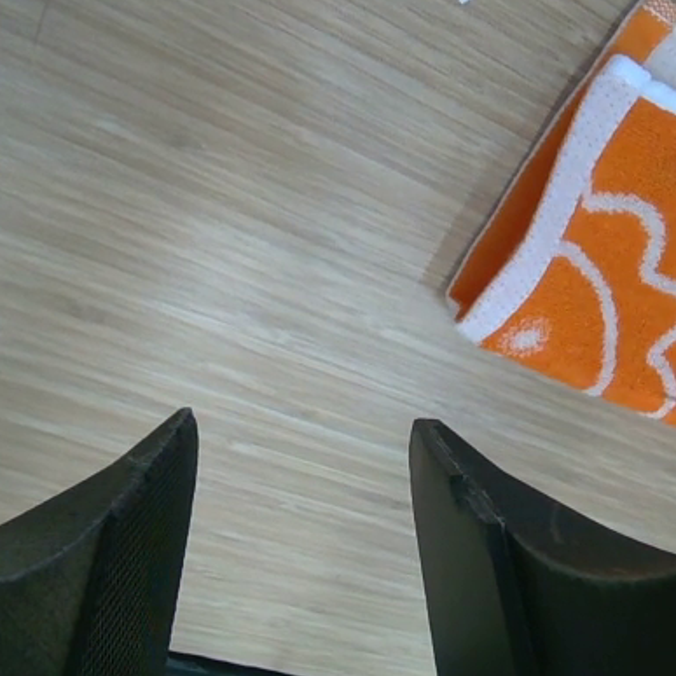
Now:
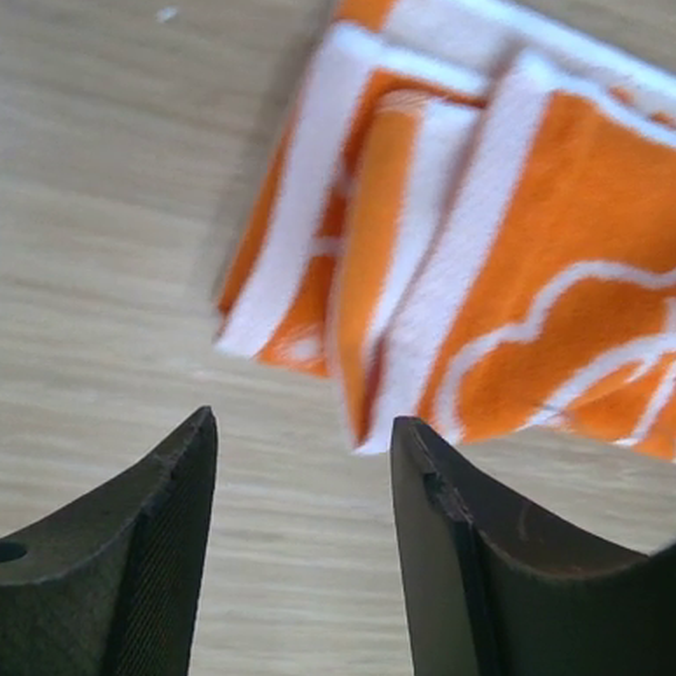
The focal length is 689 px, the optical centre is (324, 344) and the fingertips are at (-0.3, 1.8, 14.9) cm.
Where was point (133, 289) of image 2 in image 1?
[376, 249]
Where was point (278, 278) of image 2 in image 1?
[526, 272]
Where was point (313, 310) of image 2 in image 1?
[543, 306]
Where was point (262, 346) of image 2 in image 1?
[492, 332]
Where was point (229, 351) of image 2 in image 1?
[464, 333]
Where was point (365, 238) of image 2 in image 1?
[605, 250]
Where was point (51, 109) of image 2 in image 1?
[343, 63]
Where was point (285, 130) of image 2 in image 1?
[554, 135]
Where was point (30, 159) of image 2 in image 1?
[312, 106]
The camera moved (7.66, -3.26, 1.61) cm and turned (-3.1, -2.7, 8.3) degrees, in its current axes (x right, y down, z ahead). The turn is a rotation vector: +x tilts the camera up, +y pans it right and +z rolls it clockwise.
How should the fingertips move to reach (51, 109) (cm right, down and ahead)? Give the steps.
Same point in image 1: (343, 63)
Lens distortion: small
Without the rotation = (343, 63) rotated by (3.1, 2.7, -8.3) degrees = (332, 16)
Parallax in x = 332 − 51 = 281 px
Pixels from centre = 332 − 324 = 8 px
Depth = (focal length × move right − pixels from centre × move ahead) / parallax = (689 × 7.66 − 8 × 1.61) / 281 = (5277.74 − 12.88) / 281 = 5264.86 / 281 = 18.7 cm
Right of the camera = (x − centre x) × depth / focal length = (51 − 324) × 18.7 / 689 = -7.4 cm
Down from the camera = (y − centre y) × depth / focal length = (109 − 344) × 18.7 / 689 = -6.4 cm
Offset = (right, down, depth) − fingertips = (-7.4, -6.4, 18.7) − (-0.3, 1.8, 14.9) = (-7.1, -8.2, 3.8) cm
Between the fingers? no
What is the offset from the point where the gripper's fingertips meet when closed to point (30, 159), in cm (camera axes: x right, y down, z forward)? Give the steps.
Same point in image 1: (312, 106)
Lens distortion: small
Without the rotation = (312, 106) rotated by (3.1, 2.7, -8.3) degrees = (307, 66)
Parallax in x = 307 − 30 = 277 px
Pixels from centre = 307 − 324 = -17 px
Depth = (focal length × move right − pixels from centre × move ahead) / parallax = (689 × 7.66 − (-17) × 1.61) / 277 = (5277.74 − (-27.37)) / 277 = 5305.11 / 277 = 19.2 cm
Right of the camera = (x − centre x) × depth / focal length = (30 − 324) × 19.2 / 689 = -8.2 cm
Down from the camera = (y − centre y) × depth / focal length = (159 − 344) × 19.2 / 689 = -5.2 cm
Offset = (right, down, depth) − fingertips = (-8.2, -5.2, 19.2) − (-0.3, 1.8, 14.9) = (-7.9, -7.0, 4.3) cm
Between the fingers? no
